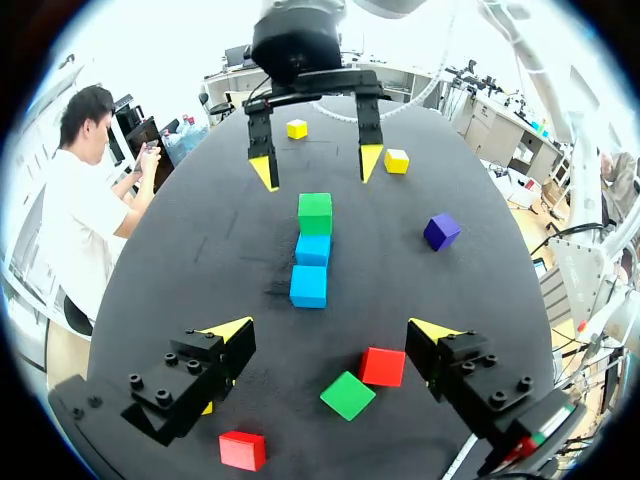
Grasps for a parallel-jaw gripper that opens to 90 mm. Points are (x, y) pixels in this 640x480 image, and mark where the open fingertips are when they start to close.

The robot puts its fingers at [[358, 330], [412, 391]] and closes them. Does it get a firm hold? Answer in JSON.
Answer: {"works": true}

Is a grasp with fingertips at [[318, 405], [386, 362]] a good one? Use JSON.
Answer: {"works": false, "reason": "finger_hits_object"}

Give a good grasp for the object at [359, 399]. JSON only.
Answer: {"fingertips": [[340, 357], [388, 401]]}

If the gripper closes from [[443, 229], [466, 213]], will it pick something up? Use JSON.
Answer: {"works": false, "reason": "finger_hits_object"}

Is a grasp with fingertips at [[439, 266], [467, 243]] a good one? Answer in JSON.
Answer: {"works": false, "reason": "slips"}

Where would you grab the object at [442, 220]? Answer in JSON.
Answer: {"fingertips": [[418, 216], [465, 248]]}

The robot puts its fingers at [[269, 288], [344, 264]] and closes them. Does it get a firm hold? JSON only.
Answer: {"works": true}

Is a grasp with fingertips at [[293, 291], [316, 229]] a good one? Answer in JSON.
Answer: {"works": false, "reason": "finger_hits_object"}

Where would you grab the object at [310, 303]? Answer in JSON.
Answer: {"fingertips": [[283, 289], [337, 292]]}

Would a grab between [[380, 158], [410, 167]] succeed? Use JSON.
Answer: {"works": true}

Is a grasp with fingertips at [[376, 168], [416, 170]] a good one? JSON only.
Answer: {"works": true}

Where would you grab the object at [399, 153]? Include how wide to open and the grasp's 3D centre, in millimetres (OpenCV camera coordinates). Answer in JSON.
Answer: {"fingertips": [[379, 164], [409, 167]], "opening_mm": 53, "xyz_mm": [109, -130, 321]}

